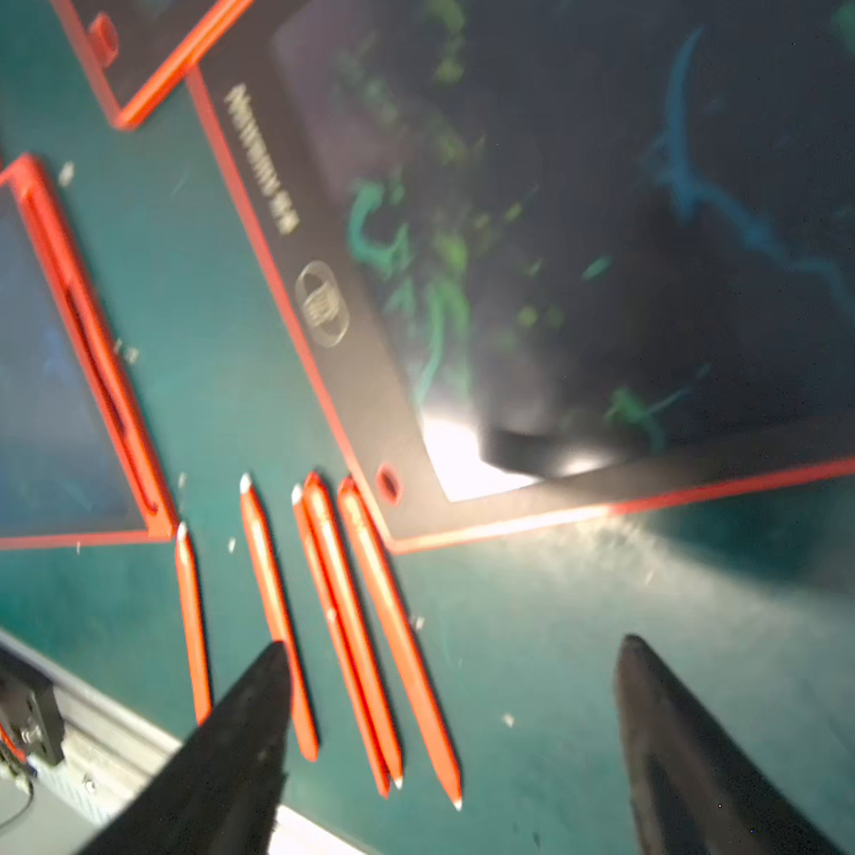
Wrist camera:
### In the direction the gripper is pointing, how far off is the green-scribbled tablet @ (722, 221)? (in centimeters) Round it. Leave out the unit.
4

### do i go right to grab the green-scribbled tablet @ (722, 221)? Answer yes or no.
Yes.

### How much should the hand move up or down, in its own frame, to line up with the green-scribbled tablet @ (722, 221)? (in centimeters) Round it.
8 up

